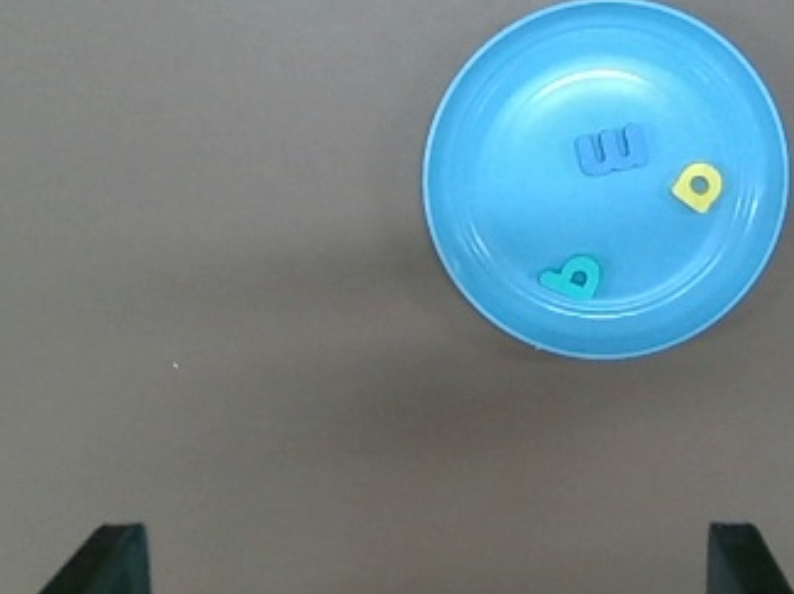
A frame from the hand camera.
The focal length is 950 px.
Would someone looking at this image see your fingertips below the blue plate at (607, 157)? Yes.
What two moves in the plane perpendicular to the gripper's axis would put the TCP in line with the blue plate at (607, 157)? To line the gripper up with the blue plate at (607, 157) in its own frame, it should move 7.4 centimeters to the right and 4.6 centimeters up.
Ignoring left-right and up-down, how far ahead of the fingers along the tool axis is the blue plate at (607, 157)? 36.9 centimeters forward.
